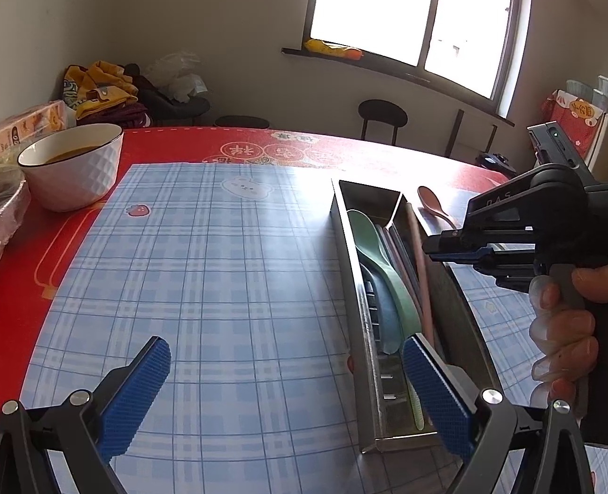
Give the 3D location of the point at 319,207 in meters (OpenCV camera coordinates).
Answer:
(0.019, -0.048, 0.348)

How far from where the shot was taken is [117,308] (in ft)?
0.594

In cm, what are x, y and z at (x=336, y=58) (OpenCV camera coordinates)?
(15.8, -84.7, 109.8)

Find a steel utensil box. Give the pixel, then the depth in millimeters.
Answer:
[353,280], 209 millimeters

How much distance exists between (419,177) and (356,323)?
0.426 metres

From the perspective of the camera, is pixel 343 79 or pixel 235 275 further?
pixel 343 79

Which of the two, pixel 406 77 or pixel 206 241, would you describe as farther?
pixel 406 77

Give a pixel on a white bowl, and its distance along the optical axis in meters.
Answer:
(73, 167), 0.220 meters

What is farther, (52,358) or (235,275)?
(235,275)

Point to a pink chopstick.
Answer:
(423,285)

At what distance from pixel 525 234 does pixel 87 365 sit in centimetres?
29.6

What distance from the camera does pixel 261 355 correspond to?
180 millimetres

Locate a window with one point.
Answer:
(414, 3)

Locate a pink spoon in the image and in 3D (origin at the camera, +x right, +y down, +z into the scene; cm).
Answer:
(435, 205), at (19.7, -6.3, 40.0)

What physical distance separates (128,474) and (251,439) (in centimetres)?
7.5

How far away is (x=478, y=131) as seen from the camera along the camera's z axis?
1468mm

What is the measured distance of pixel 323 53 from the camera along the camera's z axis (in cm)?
107.6

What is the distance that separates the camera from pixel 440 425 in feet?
0.227

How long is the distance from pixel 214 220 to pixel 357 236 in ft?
0.475

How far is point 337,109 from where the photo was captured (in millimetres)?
1258

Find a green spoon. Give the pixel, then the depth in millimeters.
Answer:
(376, 252), 264 millimeters

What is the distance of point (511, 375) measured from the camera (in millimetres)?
190

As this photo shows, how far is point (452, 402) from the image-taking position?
0.068 meters
